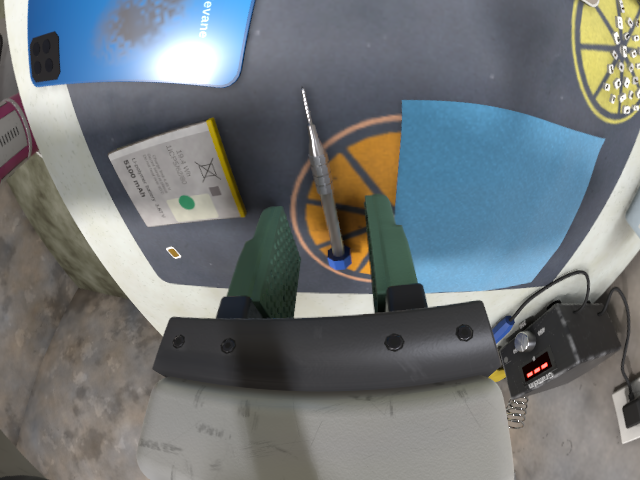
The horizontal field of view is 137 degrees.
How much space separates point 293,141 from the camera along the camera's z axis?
12.5cm

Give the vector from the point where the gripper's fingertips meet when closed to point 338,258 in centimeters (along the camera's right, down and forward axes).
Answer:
(0.7, 1.6, 3.3)

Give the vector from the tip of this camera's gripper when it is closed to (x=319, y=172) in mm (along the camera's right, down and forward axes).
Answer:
(-5, -28, -4)

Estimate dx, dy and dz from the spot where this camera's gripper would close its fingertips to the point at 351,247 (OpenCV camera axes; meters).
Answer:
(0.016, 0.009, 0.043)

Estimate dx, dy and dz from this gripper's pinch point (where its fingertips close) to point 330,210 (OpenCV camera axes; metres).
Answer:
(0.001, -0.011, 0.011)

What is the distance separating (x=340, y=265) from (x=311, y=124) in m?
0.087

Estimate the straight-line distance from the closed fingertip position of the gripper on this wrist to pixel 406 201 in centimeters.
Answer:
5.0

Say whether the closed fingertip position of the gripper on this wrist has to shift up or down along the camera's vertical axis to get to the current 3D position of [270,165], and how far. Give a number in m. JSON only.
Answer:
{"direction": "up", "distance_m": 0.034}

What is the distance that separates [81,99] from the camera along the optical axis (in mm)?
99

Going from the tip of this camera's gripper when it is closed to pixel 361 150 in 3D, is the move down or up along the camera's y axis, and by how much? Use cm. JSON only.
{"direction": "up", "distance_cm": 4.0}

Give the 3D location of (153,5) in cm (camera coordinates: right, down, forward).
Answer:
(-7.5, -10.5, 7.0)

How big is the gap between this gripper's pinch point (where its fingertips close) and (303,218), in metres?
0.033

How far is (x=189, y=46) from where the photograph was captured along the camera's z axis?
8.8 cm

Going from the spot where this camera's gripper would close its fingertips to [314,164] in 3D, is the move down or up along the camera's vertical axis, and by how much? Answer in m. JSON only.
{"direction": "up", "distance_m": 0.031}

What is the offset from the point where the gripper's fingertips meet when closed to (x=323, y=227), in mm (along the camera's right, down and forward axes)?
(-2, -3, 32)

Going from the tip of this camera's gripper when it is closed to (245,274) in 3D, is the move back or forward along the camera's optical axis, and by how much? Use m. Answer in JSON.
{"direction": "back", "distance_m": 0.039}

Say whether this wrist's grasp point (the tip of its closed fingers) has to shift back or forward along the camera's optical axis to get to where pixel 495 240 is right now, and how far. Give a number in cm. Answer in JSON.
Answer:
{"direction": "forward", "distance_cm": 3.1}

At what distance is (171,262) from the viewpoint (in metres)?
0.197
